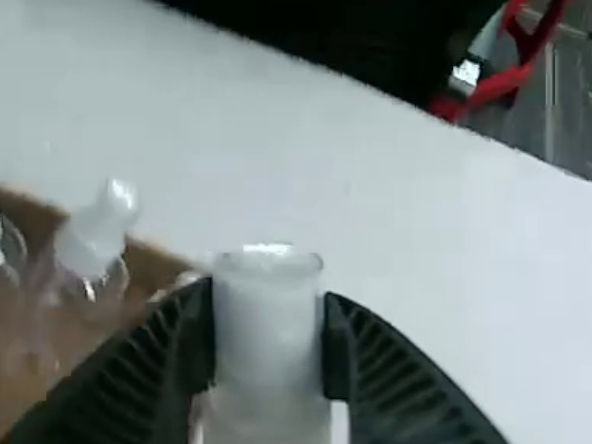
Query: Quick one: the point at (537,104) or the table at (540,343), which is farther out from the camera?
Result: the point at (537,104)
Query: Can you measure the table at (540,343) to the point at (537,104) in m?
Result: around 1.432 m
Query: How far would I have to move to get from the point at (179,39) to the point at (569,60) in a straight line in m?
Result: around 1.635 m
